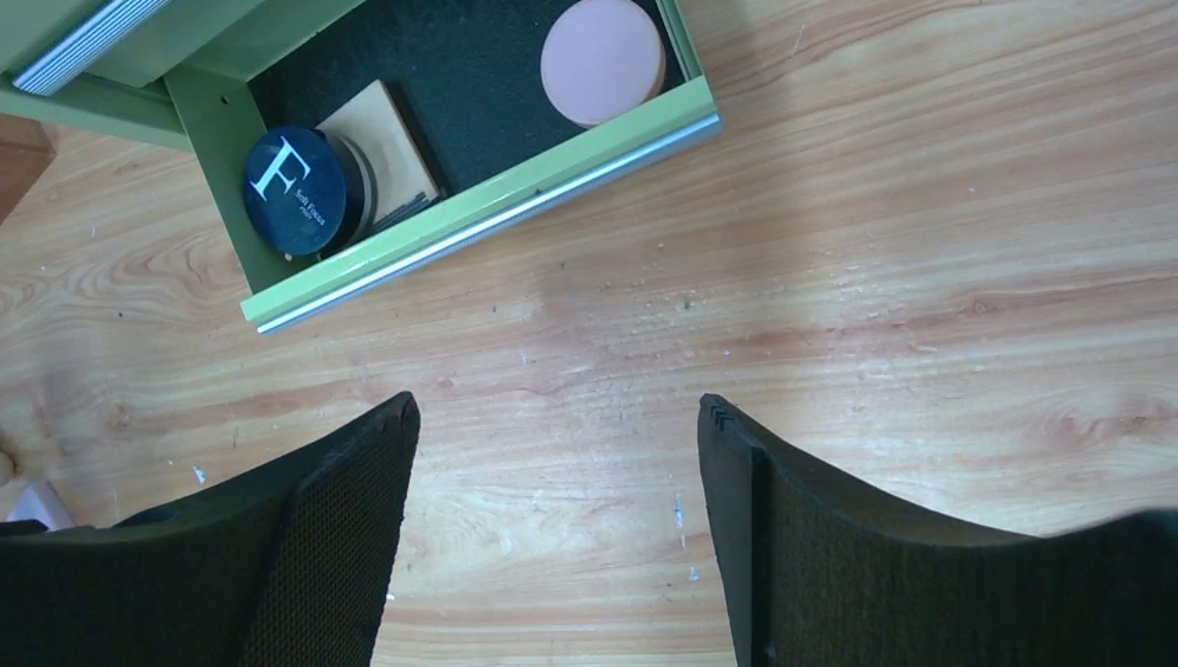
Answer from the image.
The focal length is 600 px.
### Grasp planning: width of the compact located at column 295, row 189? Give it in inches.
2.6 in.

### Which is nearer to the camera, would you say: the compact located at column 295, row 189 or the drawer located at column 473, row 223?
The drawer.

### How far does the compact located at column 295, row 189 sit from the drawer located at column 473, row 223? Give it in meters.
0.107 m.

